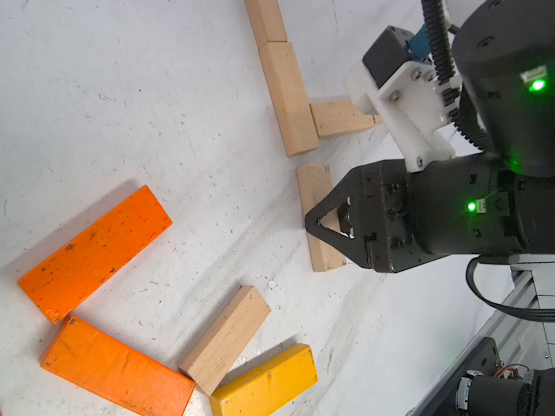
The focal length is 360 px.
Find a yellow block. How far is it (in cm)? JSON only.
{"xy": [272, 384], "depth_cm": 26.3}
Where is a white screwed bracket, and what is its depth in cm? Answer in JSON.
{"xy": [407, 102], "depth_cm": 23.7}
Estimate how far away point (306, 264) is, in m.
0.315
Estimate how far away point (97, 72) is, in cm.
22.8
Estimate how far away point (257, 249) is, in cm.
28.5
